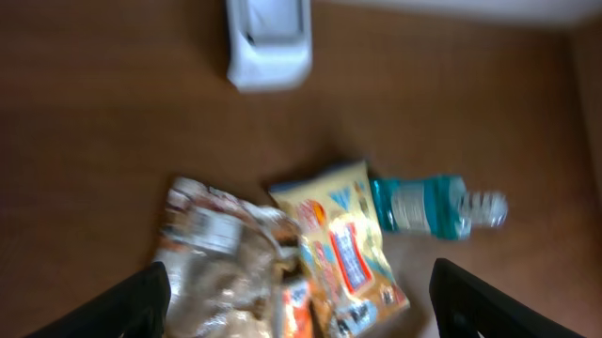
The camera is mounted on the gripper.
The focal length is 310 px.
Q1. How far would my fingertips travel in a straight line to get to the packet at pixel (358, 296)?
A1. 32.9 cm

Q2. How far must I translate sideways so my jaws align with the small bottle?
A2. Right 15.3 cm

Q3. Is the small bottle beyond where the jaws end up after a 40 cm advance along their pointing direction? Return a boolean.
A3. False

